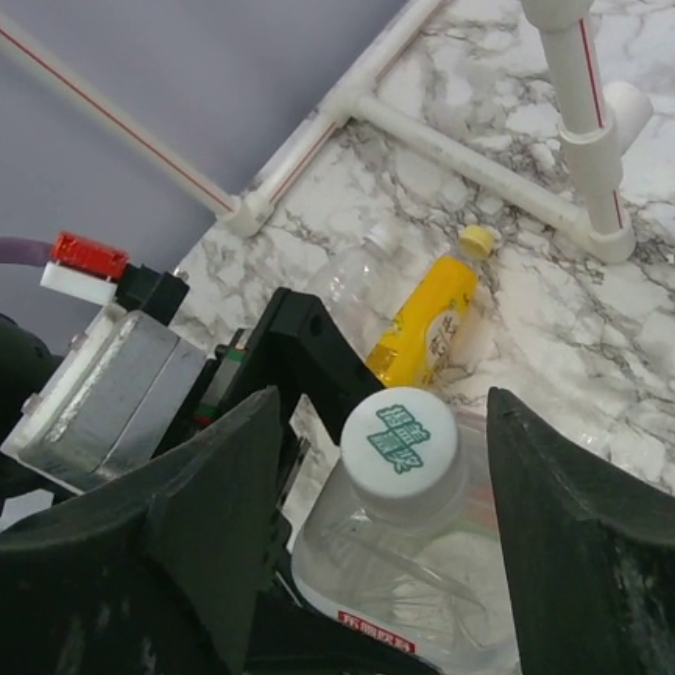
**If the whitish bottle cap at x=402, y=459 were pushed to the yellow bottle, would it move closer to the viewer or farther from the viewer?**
farther

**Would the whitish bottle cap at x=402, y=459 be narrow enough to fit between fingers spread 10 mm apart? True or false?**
false

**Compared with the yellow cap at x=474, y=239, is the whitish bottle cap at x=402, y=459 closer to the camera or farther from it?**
closer

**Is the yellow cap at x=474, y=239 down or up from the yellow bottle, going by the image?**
up

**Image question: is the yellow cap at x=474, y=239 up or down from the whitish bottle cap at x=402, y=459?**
up

